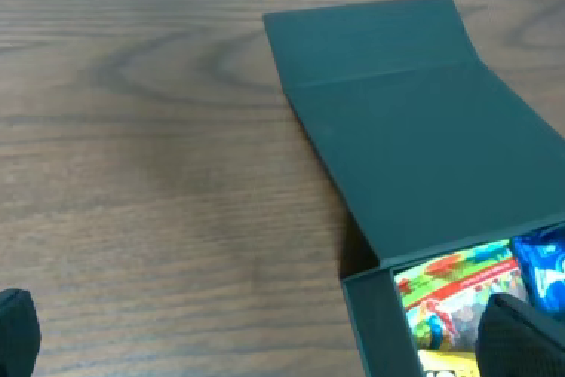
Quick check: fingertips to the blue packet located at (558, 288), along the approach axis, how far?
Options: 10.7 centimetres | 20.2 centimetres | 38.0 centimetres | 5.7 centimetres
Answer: 20.2 centimetres
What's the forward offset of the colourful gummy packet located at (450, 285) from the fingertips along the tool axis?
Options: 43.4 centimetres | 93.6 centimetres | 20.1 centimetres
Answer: 20.1 centimetres
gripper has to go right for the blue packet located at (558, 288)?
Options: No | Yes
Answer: Yes
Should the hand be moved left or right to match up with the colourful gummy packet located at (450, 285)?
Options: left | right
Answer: right
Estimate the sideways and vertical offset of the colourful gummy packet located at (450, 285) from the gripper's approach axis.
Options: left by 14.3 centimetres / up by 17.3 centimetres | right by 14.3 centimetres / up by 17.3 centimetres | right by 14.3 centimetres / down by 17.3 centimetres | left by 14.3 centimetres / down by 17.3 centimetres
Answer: right by 14.3 centimetres / down by 17.3 centimetres
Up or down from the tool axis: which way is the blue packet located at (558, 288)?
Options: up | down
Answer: down
